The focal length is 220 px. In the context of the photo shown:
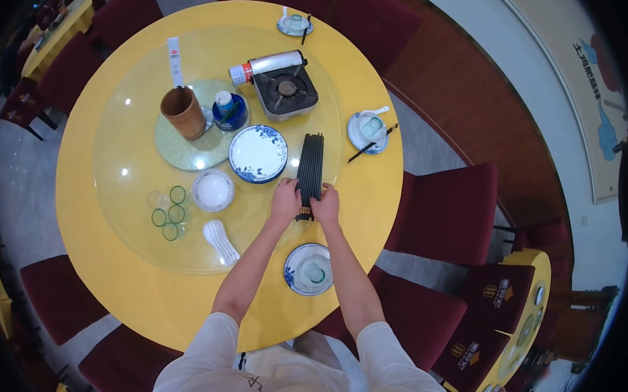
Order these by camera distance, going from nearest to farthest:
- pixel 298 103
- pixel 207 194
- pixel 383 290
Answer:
pixel 207 194, pixel 298 103, pixel 383 290

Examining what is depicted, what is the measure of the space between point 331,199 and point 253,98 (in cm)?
42.1

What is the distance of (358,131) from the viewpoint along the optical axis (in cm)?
71.0

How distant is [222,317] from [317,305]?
1.250ft

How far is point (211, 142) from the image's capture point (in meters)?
0.611

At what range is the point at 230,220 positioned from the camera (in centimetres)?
60.8

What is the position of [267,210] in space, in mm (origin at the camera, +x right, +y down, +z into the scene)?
(-139, 42, 648)

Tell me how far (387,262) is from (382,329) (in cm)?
129.0

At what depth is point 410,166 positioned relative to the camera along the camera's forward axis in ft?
5.189

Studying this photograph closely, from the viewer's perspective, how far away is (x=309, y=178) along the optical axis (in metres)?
0.646

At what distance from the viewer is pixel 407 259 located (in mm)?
1547

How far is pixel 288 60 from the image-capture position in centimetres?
60.1

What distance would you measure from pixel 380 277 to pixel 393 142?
25.22 inches

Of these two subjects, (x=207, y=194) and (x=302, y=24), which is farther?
(x=302, y=24)

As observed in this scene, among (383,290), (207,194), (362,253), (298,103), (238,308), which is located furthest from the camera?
(383,290)

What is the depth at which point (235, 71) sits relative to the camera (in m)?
0.554

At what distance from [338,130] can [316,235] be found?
348mm

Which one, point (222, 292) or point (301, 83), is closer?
point (222, 292)

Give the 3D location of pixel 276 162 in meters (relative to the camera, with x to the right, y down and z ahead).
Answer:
(-0.102, -0.092, 0.583)

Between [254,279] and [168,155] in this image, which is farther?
[168,155]

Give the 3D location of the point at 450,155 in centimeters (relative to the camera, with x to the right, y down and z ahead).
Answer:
(130.9, -37.4, 176.1)

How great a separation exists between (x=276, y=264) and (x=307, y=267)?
93mm

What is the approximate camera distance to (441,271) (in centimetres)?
161.1
